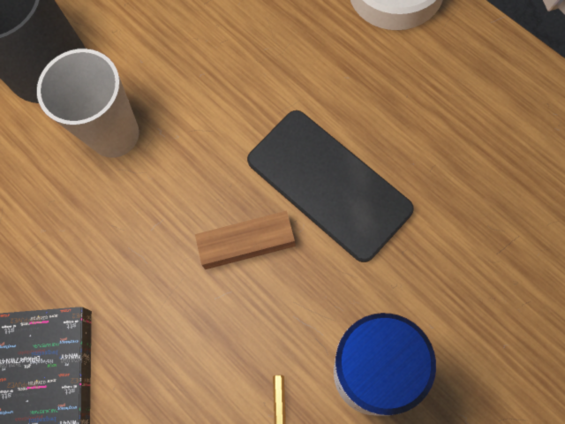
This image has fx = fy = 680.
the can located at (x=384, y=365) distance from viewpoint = 17 inches
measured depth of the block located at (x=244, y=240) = 23 inches
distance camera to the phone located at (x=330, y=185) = 24 inches
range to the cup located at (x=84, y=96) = 24 inches
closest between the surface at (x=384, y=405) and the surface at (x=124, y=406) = the surface at (x=384, y=405)
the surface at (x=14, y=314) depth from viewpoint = 22 inches
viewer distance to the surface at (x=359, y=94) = 25 inches
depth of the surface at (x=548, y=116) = 24 inches
